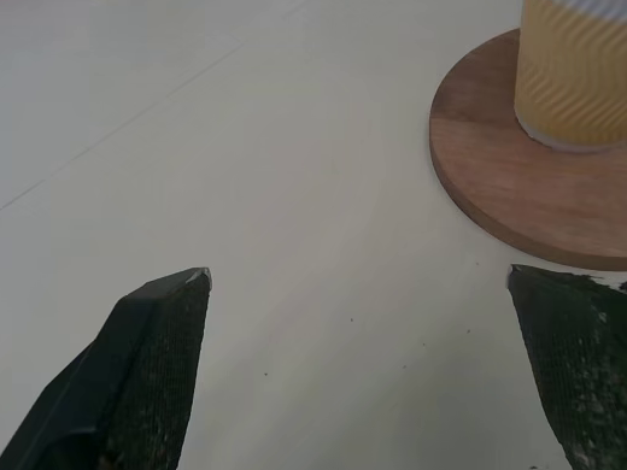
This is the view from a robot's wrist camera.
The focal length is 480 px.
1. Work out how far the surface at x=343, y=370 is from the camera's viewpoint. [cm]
Approximately 18.1 cm.
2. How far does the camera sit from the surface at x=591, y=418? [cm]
Somewhere near 7.1 cm.
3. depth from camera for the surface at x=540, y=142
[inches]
The depth is 8.1 in.
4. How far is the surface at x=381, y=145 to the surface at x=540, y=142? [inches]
The distance is about 2.8 in.
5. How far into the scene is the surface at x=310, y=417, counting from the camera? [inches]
About 6.8 in from the camera.
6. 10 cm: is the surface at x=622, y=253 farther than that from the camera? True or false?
true
